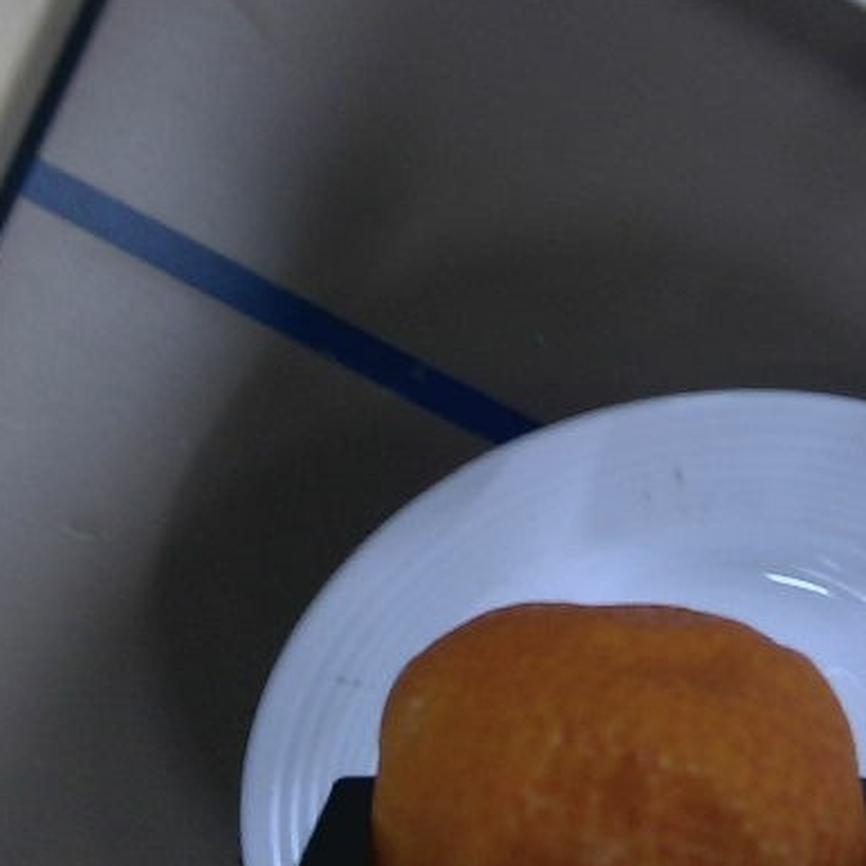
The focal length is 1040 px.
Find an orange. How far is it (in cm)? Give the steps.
Position in the image: (622, 797)
Edge pixels: (375, 798), (862, 798)
Size in pixels = 862 - 375 = 487 px
Real size ≈ 6.4 cm
Distance from the camera = focal length · real size / size in pixels = 1040 · 6.4 / 487 = 13.7 cm
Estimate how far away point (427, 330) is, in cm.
24.0
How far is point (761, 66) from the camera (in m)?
0.224
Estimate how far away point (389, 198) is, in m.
0.231
